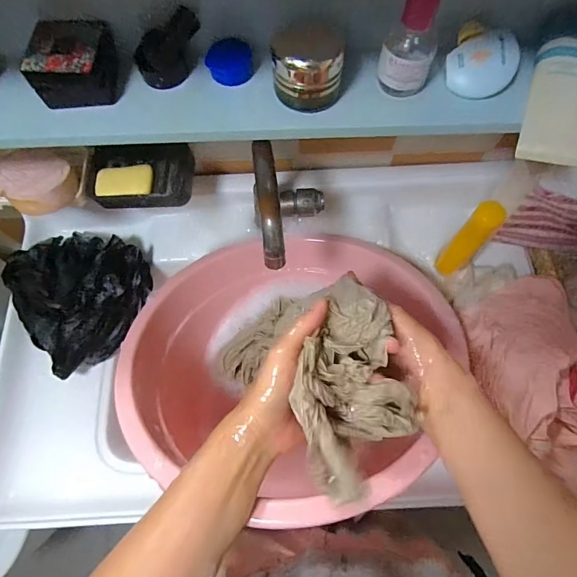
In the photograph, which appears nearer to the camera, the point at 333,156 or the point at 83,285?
the point at 83,285

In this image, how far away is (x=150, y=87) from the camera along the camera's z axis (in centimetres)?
40.8

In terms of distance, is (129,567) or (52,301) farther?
(52,301)

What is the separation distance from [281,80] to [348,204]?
0.28m

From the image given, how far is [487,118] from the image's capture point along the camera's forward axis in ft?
1.36

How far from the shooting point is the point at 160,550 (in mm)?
294

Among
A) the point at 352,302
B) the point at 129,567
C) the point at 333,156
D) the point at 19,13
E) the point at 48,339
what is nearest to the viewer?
the point at 129,567

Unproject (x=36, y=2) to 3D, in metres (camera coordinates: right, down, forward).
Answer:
(-0.274, -0.312, 0.427)

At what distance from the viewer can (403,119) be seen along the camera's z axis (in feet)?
1.41

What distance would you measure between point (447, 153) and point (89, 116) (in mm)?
504

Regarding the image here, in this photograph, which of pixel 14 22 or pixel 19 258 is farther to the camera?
pixel 19 258

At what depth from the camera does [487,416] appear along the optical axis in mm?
331

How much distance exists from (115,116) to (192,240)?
26.1 cm

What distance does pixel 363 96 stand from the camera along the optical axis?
1.351ft

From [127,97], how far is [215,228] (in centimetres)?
28.3

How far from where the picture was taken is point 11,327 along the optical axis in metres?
0.58

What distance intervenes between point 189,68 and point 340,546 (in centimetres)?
52.3

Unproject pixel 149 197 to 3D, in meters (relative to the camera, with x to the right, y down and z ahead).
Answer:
(-0.189, -0.124, 0.532)

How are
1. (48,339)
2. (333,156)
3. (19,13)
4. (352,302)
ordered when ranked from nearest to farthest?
(352,302) < (19,13) < (48,339) < (333,156)

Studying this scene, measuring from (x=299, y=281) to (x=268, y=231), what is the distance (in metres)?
0.26

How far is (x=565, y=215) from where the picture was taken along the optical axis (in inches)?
20.10

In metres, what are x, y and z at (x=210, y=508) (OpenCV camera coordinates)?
(-0.063, 0.177, 0.315)

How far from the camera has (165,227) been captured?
2.174 feet
